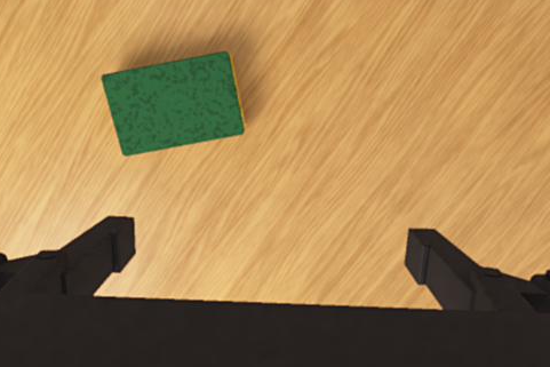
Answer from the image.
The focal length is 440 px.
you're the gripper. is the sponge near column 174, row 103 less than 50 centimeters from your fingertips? yes
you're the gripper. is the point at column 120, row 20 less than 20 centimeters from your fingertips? no
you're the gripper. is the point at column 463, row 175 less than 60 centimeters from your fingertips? yes
